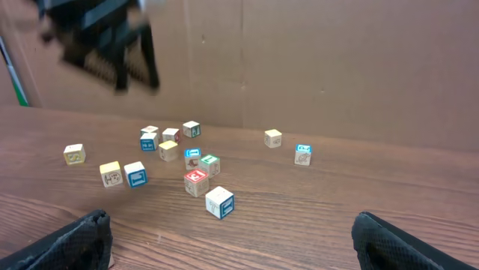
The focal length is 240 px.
Relative to the camera, the blue-printed white cube sits at a depth of 0.343 meters.
The blue-printed white cube is approximately 0.044 meters in width.
